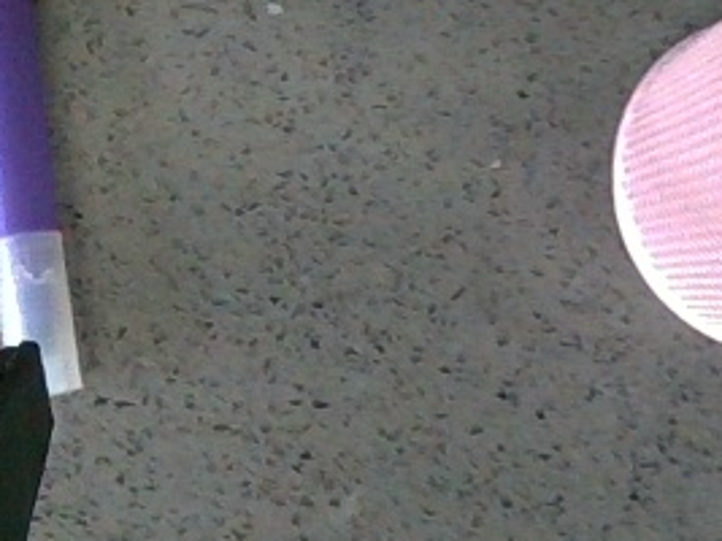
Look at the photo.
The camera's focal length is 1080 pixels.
Estimate, in the real 3D scene, the distance from the surface at (39, 12) to the surface at (25, 79). 20 millimetres.
What distance is the surface at (447, 404) from the camera at? 247 millimetres.
Compute the depth of the surface at (536, 355) in camera coordinates. 249 millimetres.
What's the distance between the surface at (447, 404) and the surface at (536, 355)? 23 millimetres.
What's the camera's distance to the surface at (25, 79)? 237 millimetres.
Between the surface at (423, 136) and the surface at (277, 144), what's the distance? 34 millimetres.
How much distance separates the camera from the surface at (277, 144)? 248 millimetres.
I'd like the distance from the camera to the surface at (423, 136). 251 millimetres.
